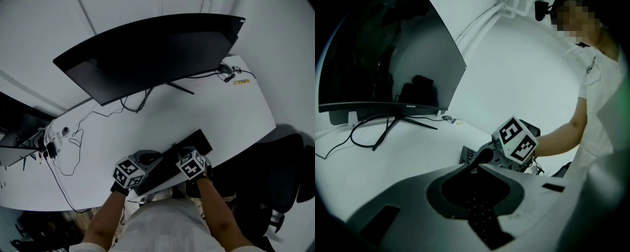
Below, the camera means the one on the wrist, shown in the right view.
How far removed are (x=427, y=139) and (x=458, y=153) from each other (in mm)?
150

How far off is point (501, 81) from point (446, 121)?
0.816 metres

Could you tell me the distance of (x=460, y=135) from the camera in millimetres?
516

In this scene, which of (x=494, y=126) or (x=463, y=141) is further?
(x=494, y=126)

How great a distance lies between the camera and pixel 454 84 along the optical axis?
18.13 inches

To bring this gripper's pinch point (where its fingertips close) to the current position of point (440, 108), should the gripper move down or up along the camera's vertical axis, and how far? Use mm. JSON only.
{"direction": "up", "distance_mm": 168}

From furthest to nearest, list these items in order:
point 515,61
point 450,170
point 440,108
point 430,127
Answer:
point 515,61 > point 440,108 > point 430,127 > point 450,170

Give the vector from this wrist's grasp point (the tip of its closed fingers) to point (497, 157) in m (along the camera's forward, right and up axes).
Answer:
(0.069, 0.055, -0.028)

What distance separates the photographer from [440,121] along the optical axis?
1.880 ft

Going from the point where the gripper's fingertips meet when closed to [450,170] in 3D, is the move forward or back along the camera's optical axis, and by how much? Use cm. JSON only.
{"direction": "back", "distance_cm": 3.7}

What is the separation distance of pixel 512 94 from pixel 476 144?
790 mm

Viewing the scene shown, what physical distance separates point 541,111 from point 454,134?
3.844ft

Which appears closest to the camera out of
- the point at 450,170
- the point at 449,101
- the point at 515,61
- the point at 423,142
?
the point at 450,170

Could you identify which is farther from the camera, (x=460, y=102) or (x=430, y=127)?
(x=460, y=102)

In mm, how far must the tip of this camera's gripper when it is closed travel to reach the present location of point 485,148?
121

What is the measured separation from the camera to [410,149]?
19.8 centimetres

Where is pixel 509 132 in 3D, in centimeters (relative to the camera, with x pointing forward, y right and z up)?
(15.4, 8.1, -1.5)

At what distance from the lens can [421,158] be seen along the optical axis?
199mm

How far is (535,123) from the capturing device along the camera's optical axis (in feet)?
2.856

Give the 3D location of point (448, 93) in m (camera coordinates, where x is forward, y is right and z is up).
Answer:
(0.462, -0.163, 0.220)

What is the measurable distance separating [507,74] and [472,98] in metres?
0.563

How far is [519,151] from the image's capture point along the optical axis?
0.425 feet

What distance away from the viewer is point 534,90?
0.789 m

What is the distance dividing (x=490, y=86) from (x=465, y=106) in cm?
40.5

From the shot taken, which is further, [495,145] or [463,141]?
[463,141]

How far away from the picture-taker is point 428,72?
0.788 feet

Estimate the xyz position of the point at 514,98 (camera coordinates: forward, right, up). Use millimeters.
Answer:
(847, 524, 356)
